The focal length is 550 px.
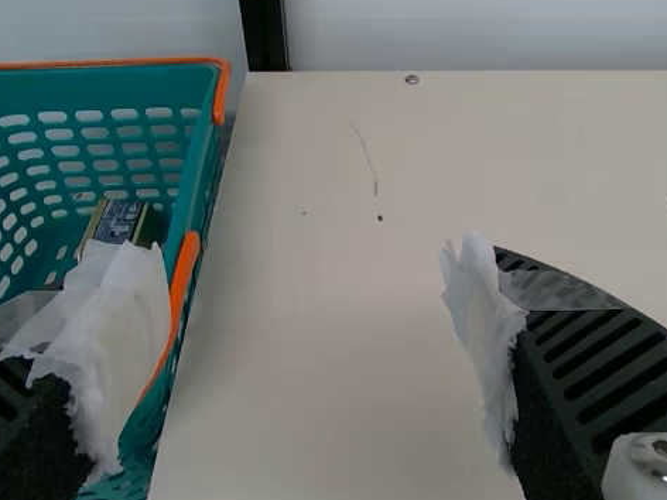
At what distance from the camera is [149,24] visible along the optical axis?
0.601m

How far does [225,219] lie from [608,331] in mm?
359

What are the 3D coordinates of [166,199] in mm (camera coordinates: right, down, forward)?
(-180, -54, 599)

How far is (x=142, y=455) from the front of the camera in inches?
11.75

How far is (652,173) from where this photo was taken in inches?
18.05

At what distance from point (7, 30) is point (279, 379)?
0.529 meters

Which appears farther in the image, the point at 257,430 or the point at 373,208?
the point at 373,208

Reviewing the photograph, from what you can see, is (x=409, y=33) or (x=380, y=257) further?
(x=409, y=33)

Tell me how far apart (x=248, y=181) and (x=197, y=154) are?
3.37 inches

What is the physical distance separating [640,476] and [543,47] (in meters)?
0.628

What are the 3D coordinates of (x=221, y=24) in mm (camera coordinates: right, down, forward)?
(-120, -241, 598)

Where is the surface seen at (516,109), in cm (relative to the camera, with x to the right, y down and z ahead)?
(17.5, -13.4, 52.3)

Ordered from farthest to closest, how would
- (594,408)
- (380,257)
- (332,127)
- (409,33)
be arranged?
(409,33), (332,127), (380,257), (594,408)

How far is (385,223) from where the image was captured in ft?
1.384

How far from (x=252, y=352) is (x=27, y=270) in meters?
0.346

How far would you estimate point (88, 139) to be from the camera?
1.823 ft

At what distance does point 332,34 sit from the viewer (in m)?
0.608

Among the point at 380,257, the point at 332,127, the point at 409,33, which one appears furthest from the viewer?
the point at 409,33

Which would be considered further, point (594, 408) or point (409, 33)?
point (409, 33)

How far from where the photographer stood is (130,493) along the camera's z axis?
0.319m

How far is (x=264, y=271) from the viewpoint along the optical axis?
389 mm

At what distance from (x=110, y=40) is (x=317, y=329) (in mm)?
449

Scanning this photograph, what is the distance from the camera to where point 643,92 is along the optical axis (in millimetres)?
539
